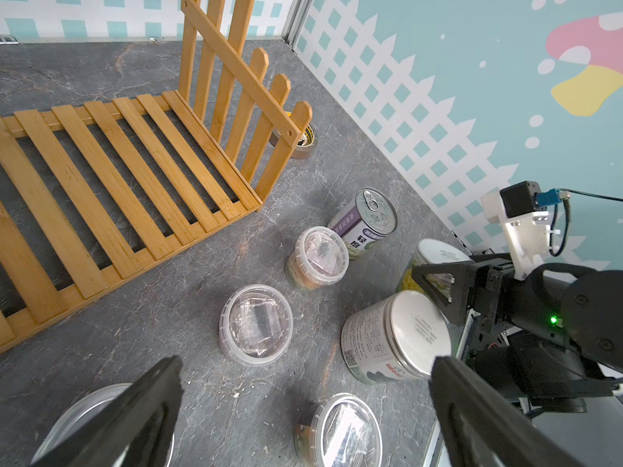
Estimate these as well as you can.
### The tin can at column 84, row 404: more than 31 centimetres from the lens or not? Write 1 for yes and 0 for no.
0

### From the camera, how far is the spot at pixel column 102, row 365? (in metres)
~0.228 metres

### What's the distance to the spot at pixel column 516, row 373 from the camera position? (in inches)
~14.7 inches

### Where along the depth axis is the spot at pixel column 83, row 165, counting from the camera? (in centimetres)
~28.6 centimetres

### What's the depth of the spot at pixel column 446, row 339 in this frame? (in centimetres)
~30.1 centimetres

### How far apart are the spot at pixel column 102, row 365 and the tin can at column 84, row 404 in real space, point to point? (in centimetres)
~6.7 centimetres

